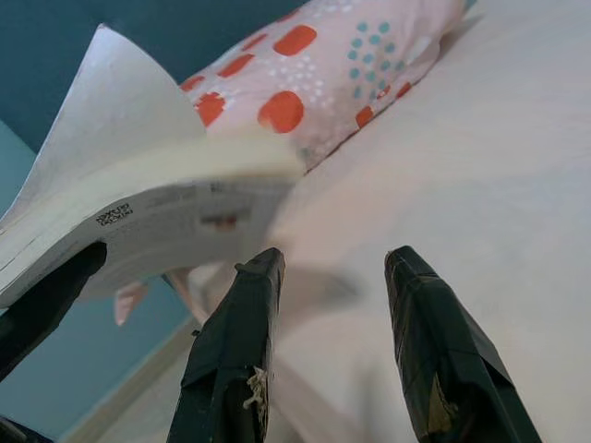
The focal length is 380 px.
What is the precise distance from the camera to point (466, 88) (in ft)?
1.544

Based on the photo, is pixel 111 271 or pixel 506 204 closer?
pixel 111 271

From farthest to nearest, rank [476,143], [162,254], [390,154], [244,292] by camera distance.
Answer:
[390,154] → [476,143] → [162,254] → [244,292]

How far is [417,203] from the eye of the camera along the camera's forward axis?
1.168 feet

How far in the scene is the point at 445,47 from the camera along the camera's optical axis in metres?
0.581

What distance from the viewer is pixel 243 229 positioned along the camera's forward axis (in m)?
0.269

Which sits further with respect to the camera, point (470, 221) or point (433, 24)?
point (433, 24)

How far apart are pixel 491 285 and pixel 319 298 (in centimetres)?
13.2

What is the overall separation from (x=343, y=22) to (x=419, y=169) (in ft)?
0.801

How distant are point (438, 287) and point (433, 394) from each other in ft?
0.071

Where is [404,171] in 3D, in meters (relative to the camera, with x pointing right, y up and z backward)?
(0.119, 0.049, -0.408)

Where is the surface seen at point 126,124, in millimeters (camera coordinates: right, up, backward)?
(-88, 48, -195)

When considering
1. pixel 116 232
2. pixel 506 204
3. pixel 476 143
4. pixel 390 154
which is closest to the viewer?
pixel 116 232

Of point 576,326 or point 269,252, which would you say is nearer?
point 269,252

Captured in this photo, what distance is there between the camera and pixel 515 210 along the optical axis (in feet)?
0.962

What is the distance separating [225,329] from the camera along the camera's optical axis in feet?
0.231

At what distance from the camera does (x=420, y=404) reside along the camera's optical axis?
0.075 m

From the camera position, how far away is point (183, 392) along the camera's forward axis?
6.4cm

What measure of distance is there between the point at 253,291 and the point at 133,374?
98.6cm

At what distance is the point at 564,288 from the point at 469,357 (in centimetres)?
21.8

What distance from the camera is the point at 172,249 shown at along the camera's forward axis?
0.248 meters

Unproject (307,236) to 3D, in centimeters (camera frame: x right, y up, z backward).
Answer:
(1.3, -2.2, -40.2)

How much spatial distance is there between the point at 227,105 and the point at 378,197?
0.230m
